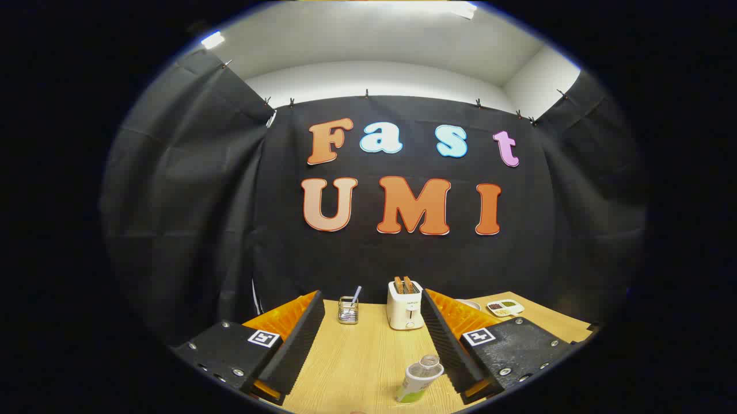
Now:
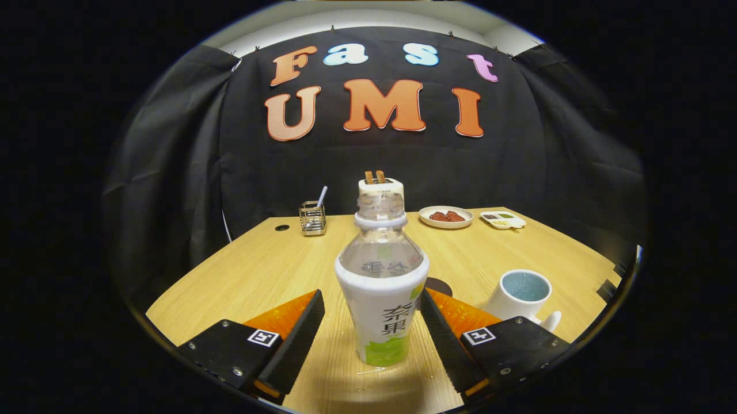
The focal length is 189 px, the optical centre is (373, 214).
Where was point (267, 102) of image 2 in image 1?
[304, 183]
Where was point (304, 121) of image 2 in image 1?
[340, 215]
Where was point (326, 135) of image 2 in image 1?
[359, 233]
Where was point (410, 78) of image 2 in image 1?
[439, 176]
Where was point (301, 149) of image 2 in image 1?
[335, 240]
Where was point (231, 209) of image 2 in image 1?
[261, 280]
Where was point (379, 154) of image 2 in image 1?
[406, 253]
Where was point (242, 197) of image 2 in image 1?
[273, 271]
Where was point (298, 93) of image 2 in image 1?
[335, 182]
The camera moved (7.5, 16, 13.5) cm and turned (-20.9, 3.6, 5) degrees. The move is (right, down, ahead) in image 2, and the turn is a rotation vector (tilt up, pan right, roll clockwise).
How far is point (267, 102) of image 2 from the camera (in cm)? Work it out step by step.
Same point in image 1: (304, 183)
Lens distortion: too large to triangulate
Depth ≈ 63.0 cm
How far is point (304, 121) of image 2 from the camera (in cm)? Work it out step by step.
Same point in image 1: (340, 215)
Lens distortion: too large to triangulate
Depth ≈ 67.4 cm
